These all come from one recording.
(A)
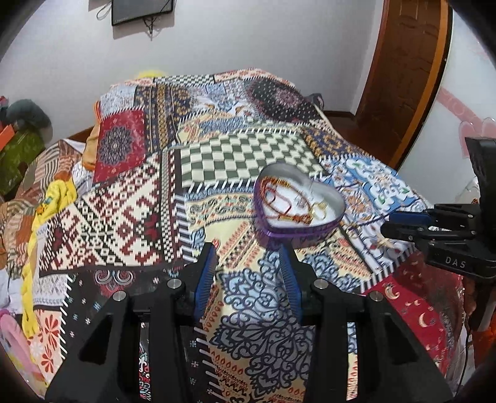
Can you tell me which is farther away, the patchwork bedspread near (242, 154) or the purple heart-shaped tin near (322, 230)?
Probably the patchwork bedspread.
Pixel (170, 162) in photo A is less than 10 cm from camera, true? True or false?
false
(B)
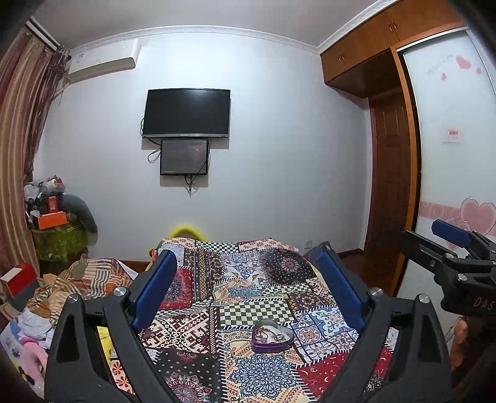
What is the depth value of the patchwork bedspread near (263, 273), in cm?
It's about 85 cm away.
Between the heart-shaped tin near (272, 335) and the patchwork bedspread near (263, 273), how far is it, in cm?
48 cm
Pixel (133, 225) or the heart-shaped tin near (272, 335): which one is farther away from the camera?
It would be pixel (133, 225).
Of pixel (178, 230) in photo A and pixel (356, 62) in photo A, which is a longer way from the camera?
It would be pixel (356, 62) in photo A.
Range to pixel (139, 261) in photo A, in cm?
It's about 16 cm away.
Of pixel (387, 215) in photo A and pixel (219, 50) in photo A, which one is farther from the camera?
My answer is pixel (219, 50) in photo A.
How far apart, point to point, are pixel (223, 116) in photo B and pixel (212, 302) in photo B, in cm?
Roughly 139 cm.
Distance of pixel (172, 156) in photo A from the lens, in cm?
Estimated at 24 cm.
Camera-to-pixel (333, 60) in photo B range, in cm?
About 149 cm.
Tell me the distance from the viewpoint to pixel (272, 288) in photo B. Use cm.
Depth: 76 cm.
